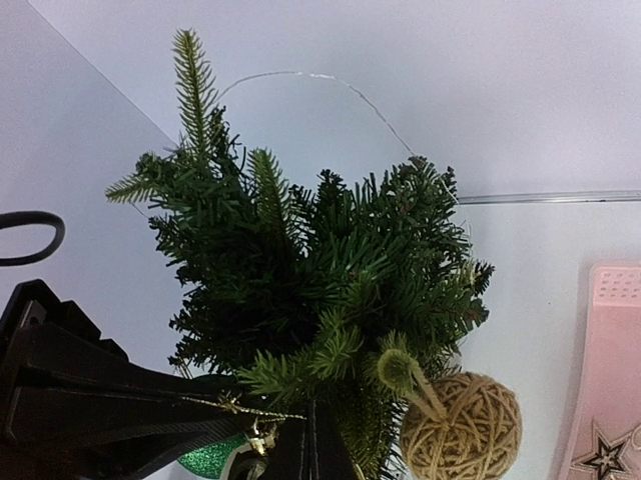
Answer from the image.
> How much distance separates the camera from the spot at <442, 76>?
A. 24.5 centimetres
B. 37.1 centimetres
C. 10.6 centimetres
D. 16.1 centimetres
B.
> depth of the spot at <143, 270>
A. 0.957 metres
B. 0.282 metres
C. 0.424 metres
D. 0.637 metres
D.
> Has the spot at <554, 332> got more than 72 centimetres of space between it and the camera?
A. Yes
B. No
B.
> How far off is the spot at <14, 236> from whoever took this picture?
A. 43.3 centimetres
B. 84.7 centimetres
A.
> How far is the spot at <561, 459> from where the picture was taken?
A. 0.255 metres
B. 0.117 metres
A.
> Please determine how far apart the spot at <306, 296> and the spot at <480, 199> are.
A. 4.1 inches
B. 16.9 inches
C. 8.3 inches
B.
